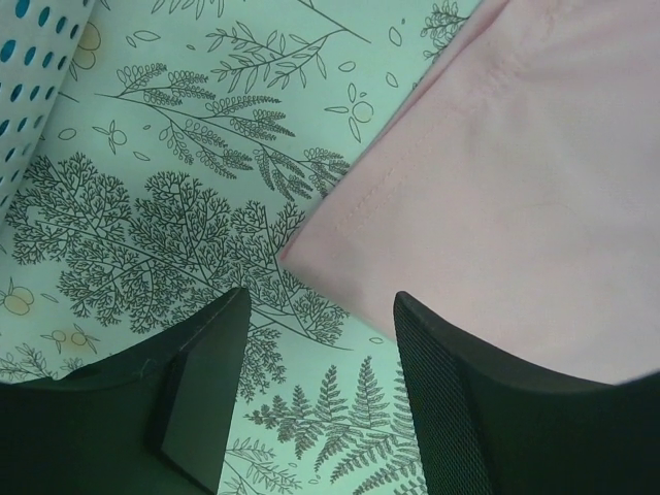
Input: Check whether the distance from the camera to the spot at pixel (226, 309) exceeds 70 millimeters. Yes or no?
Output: yes
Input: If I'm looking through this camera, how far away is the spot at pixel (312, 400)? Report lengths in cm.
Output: 20.4 centimeters
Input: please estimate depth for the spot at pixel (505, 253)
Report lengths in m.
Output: 0.181 meters
